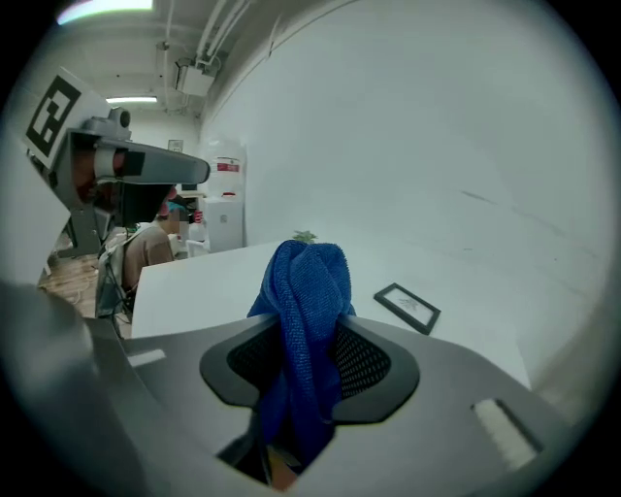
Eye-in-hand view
[INFO] nearer item, pixel (321, 242) vs pixel (373, 152): pixel (373, 152)
[INFO] depth of pixel (227, 205) (mm): 1006
[INFO] pixel (385, 232) camera range (mm): 425
[INFO] pixel (359, 152) camera depth (mm): 429
[INFO] pixel (229, 209) depth value (mm): 1026
[INFO] pixel (359, 152) distance from pixel (307, 287) (mm): 498
